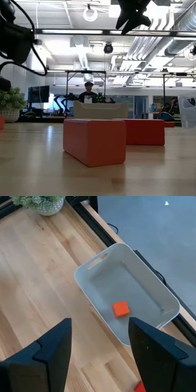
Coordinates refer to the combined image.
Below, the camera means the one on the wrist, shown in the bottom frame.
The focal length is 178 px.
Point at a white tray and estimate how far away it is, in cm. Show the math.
Location: (150, 291)
Endpoints: (99, 313), (152, 272)
Size in pixels = sqrt((152 - 99)**2 + (313 - 272)**2) = 67 px
Physical size ~ 15.5 cm
Distance from the camera = focal length * physical size / size in pixels = 178 * 15.5 / 67 = 41.2 cm
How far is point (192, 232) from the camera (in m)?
1.506
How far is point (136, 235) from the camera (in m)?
1.533
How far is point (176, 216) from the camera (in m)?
1.568
